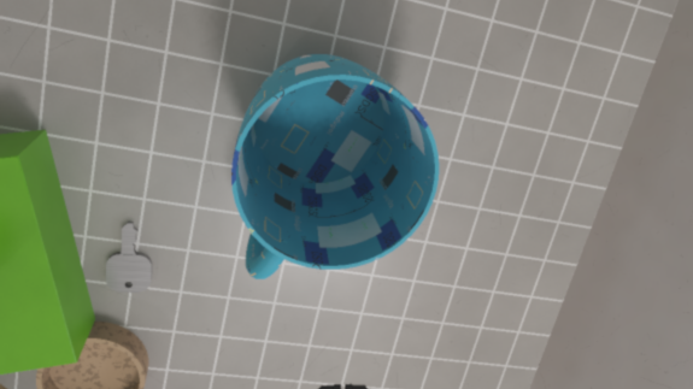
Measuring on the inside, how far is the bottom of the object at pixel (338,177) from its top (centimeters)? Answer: 8
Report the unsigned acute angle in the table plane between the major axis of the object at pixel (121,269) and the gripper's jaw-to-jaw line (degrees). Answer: 81
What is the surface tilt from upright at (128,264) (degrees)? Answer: 90
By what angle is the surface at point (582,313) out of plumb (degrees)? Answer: 0
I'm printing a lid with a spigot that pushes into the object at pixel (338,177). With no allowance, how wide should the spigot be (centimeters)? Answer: 8
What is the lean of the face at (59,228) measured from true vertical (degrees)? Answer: 0
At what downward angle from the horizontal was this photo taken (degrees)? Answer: 66
